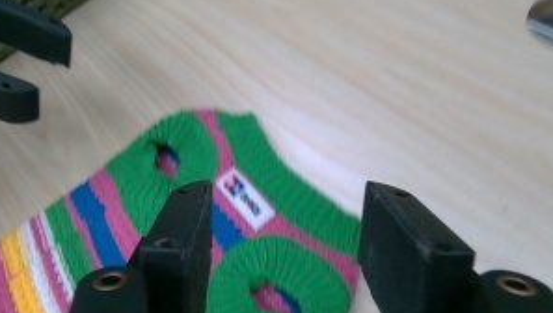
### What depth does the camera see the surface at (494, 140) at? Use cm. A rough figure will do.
about 22 cm

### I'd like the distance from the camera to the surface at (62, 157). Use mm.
about 264 mm

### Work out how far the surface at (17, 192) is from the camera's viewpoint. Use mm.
about 255 mm

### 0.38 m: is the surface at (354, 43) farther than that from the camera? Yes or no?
no

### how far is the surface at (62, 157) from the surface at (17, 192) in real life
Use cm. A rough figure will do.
about 4 cm

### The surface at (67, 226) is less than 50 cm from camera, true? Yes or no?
yes

